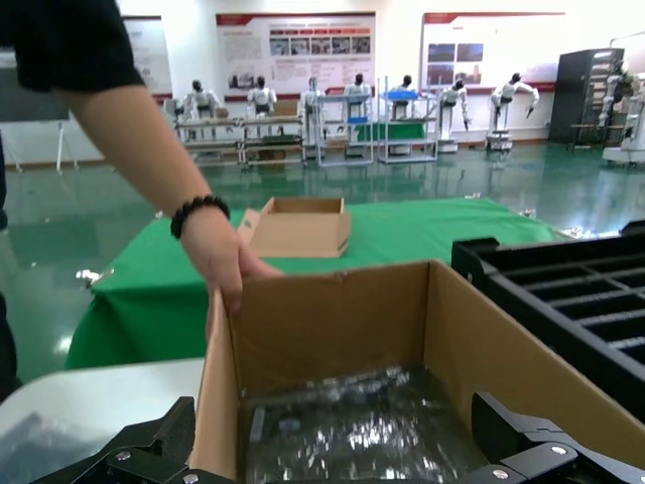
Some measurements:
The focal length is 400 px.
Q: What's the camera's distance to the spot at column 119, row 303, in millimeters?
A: 825 mm
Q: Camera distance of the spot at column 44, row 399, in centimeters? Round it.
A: 49 cm
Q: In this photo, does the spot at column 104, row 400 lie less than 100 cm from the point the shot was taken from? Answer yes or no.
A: yes
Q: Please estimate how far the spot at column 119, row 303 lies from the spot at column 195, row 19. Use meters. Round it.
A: 8.64 m
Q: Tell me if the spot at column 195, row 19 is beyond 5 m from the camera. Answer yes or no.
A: yes
